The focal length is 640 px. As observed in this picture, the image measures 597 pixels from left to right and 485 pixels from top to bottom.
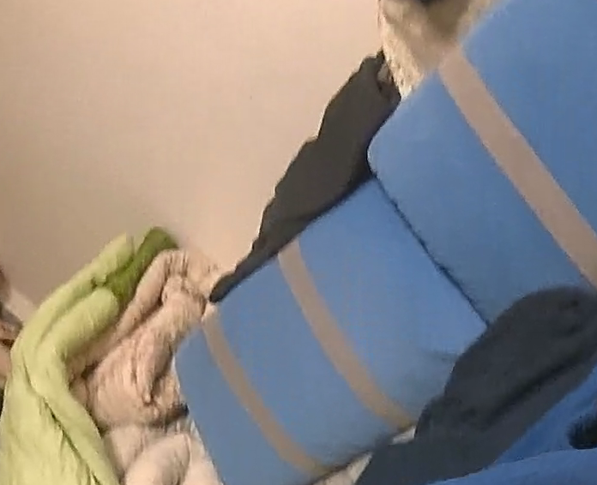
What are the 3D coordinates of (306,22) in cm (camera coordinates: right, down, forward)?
(0.6, -38.4, 107.3)

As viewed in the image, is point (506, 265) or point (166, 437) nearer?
point (506, 265)

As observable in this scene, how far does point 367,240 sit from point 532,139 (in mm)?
279

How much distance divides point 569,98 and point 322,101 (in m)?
0.590

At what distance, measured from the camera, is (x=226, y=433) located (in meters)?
1.039

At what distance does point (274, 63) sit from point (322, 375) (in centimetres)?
57.4

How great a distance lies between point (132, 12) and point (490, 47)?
807 millimetres

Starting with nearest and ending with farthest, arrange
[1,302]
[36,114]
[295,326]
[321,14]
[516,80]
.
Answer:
[516,80] < [295,326] < [321,14] < [36,114] < [1,302]

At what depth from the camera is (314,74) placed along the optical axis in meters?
1.118

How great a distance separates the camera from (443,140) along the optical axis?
28.35 inches

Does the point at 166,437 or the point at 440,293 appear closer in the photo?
the point at 440,293

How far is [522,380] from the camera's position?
607 mm

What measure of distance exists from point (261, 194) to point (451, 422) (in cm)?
74.7

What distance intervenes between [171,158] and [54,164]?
1.208ft

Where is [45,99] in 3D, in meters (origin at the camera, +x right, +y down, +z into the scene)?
(-0.597, -0.360, 1.424)

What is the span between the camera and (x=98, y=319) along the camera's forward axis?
1.184 metres

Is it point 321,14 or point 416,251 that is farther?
point 321,14

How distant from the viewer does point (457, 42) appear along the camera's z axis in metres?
0.781

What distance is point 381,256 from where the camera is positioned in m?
0.834

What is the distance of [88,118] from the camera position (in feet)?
4.585

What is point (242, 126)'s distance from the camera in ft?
4.063

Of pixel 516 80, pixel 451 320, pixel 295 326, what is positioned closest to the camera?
pixel 516 80

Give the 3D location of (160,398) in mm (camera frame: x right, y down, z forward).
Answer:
(-256, 278, 1139)
